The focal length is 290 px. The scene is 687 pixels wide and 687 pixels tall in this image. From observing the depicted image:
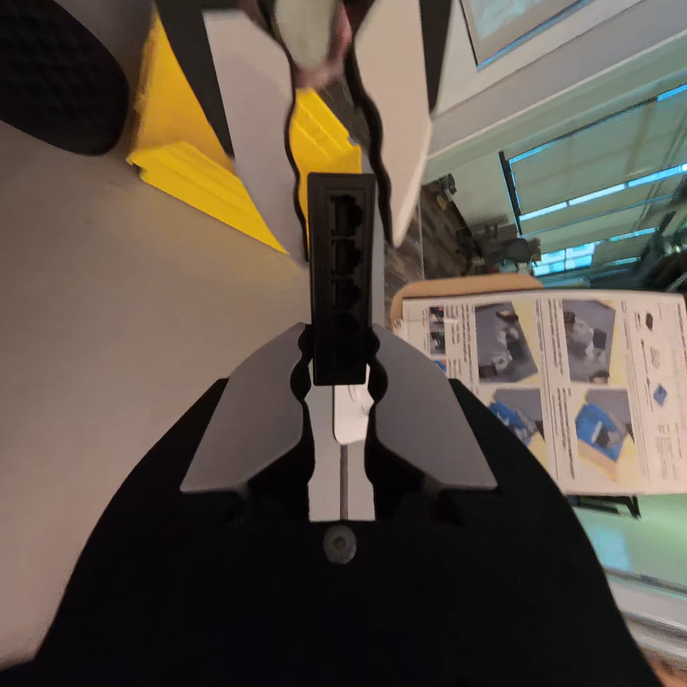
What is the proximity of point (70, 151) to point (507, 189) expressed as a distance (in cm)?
503.8

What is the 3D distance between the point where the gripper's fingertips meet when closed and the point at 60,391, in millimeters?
267

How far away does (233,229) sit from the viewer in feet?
1.315

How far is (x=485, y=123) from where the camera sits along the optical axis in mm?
2695

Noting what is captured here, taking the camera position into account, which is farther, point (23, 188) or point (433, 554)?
point (23, 188)

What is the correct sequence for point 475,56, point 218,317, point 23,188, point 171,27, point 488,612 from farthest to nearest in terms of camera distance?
point 475,56 → point 218,317 → point 23,188 → point 171,27 → point 488,612

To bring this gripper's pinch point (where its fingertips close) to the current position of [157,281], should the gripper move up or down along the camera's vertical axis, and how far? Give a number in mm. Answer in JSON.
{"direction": "up", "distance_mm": 62}

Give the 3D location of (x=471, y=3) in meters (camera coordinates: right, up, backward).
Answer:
(0.965, 2.569, -2.175)

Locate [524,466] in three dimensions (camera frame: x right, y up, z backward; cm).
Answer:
(4.2, -2.9, -6.7)

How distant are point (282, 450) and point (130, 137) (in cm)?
40.3

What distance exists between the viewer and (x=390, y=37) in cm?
10.6

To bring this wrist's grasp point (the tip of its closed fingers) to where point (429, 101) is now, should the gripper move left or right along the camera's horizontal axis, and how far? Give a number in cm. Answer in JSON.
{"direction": "right", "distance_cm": 3.7}

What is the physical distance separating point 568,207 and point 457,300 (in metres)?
5.775

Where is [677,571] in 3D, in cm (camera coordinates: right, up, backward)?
(327.0, -223.4, -281.9)

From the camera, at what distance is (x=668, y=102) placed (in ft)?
9.669

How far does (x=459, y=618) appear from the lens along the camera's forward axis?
4.2 cm

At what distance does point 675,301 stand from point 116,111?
2.517 ft

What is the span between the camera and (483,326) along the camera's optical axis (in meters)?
0.446

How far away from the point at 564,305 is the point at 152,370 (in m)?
0.547

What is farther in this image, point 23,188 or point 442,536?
point 23,188

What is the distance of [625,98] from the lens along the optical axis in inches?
114.57

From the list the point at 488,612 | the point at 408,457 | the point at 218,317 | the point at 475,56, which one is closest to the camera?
the point at 488,612

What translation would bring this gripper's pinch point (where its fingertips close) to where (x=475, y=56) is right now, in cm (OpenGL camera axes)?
(114.3, 247.8, -235.2)

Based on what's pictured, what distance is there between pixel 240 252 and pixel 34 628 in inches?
15.99

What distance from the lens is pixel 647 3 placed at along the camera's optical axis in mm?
2088

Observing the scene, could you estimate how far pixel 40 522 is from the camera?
23.1 centimetres

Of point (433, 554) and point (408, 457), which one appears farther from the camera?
point (408, 457)
